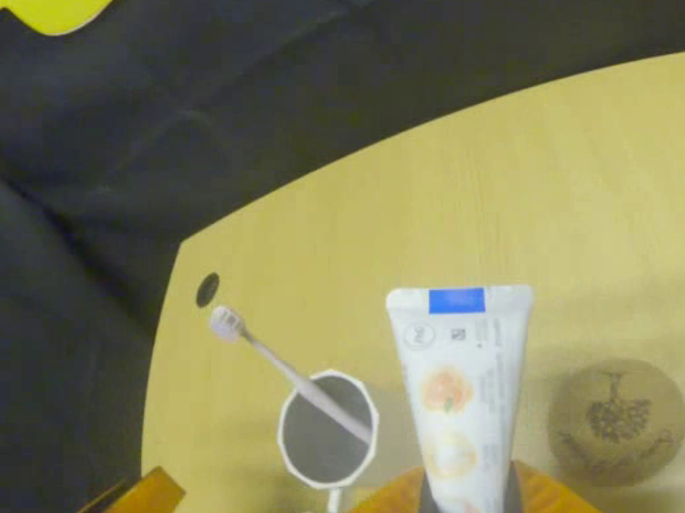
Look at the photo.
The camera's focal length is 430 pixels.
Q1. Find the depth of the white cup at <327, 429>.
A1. 22.7cm

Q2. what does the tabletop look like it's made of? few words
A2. light wood or wood laminate

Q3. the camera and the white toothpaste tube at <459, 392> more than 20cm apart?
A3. No

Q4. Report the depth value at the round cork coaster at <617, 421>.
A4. 19.4cm

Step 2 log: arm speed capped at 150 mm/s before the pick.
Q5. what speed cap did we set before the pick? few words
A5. 150 mm/s

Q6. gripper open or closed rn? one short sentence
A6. The gripper looks closed on the white tube.

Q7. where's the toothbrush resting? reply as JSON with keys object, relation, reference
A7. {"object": "toothbrush", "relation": "in", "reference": "white cup"}

